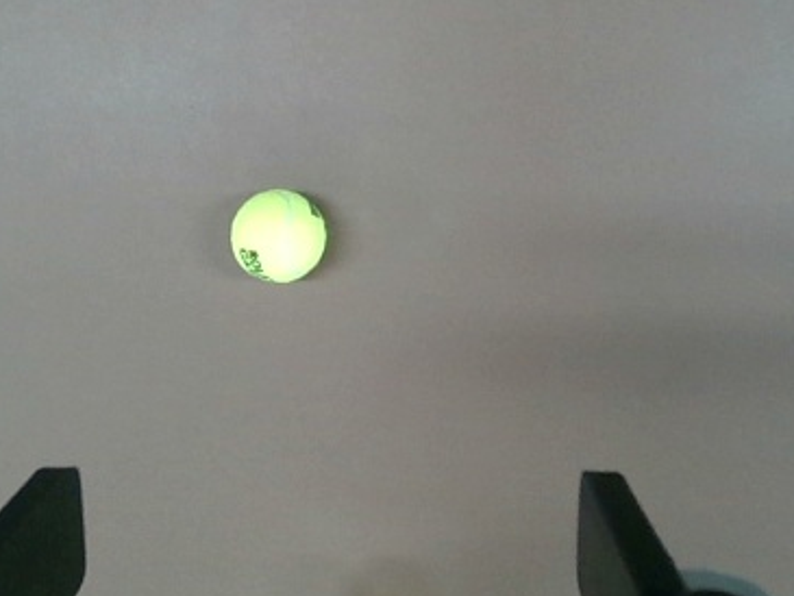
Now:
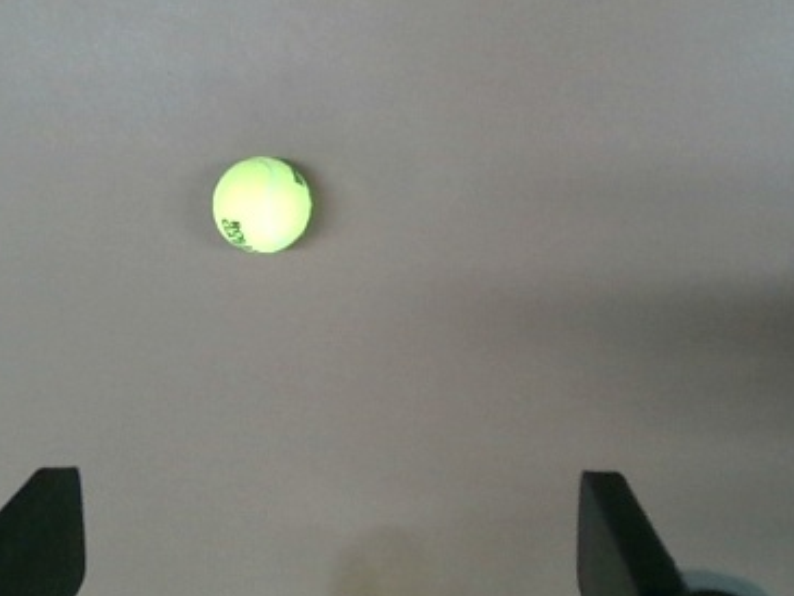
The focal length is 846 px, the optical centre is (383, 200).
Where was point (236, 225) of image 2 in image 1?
[253, 255]
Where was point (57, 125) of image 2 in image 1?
[80, 155]
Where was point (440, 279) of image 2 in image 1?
[450, 312]
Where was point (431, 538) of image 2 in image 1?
[437, 569]
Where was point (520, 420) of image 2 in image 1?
[527, 453]
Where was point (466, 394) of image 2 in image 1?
[474, 426]
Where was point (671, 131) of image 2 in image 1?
[675, 171]
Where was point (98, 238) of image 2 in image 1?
[117, 265]
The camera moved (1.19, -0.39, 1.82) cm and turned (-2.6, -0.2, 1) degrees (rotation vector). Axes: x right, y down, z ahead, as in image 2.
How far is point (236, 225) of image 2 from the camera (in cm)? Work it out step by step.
Match in image 1: (253, 255)
Lens distortion: small
Corrected for the turn = (253, 255) rotated by (2.6, 0.2, -1) degrees = (257, 219)
Parallax in x = 257 - 236 = 21 px
Pixels from centre = 257 - 383 = -126 px
Depth = (focal length * move right - pixels from centre * move ahead) / parallax = (846 * 1.19 - (-126) * 1.82) / 21 = (1006.74 - (-229.32)) / 21 = 1236.06 / 21 = 58.9 cm
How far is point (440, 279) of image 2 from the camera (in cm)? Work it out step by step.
Match in image 1: (450, 312)
Lens distortion: small
Corrected for the turn = (450, 312) rotated by (2.6, 0.2, -1) degrees = (454, 272)
Parallax in x = 454 - 440 = 14 px
Pixels from centre = 454 - 383 = 71 px
Depth = (focal length * move right - pixels from centre * move ahead) / parallax = (846 * 1.19 - 71 * 1.82) / 14 = (1006.74 - 129.22) / 14 = 877.52 / 14 = 62.7 cm
